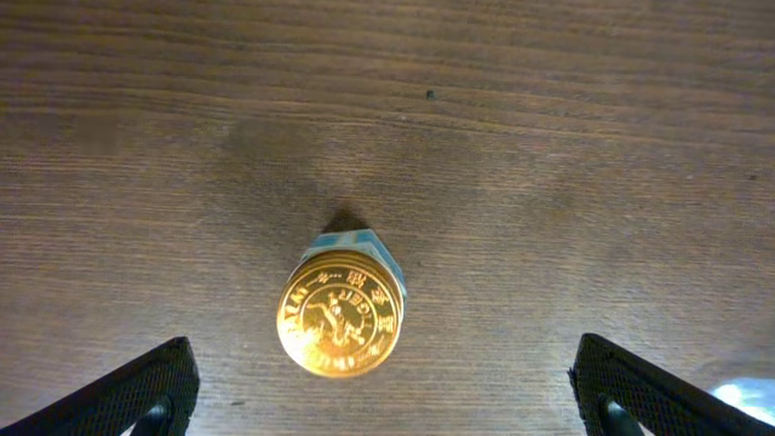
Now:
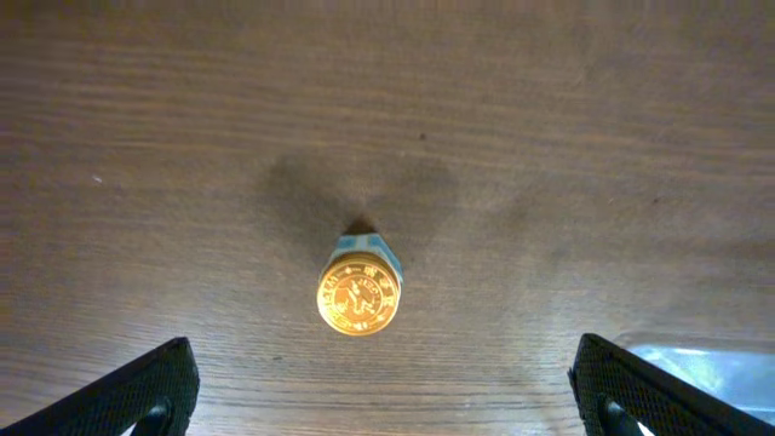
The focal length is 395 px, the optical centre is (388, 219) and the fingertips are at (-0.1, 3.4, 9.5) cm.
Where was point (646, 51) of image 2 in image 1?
out of view
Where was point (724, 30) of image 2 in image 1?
out of view
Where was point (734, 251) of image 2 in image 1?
out of view
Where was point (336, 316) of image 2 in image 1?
[306, 349]
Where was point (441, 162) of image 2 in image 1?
[456, 128]
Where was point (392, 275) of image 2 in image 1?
[391, 284]
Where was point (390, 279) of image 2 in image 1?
[387, 290]
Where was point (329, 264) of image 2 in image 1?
[297, 269]
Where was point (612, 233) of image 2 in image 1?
[691, 222]
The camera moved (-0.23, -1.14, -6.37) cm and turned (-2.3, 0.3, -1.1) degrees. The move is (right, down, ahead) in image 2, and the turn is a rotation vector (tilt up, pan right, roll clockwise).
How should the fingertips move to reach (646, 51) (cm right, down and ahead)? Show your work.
In image 1: out of view, so can't triangulate
Depth ≈ 21.8 cm
Right of the camera ≈ 14.4 cm
Down from the camera ≈ -9.4 cm
From the fingertips = (right, down, depth) − fingertips = (14.4, -9.4, 21.8) − (-0.1, 3.4, 9.5) = (14.5, -12.8, 12.3) cm
Would the fingertips close on that exact spot? no
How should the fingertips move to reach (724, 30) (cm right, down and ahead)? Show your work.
In image 1: out of view, so can't triangulate
Depth ≈ 21.6 cm
Right of the camera ≈ 18.6 cm
Down from the camera ≈ -10.4 cm
From the fingertips = (right, down, depth) − fingertips = (18.6, -10.4, 21.6) − (-0.1, 3.4, 9.5) = (18.7, -13.8, 12.1) cm
Would the fingertips close on that exact spot? no
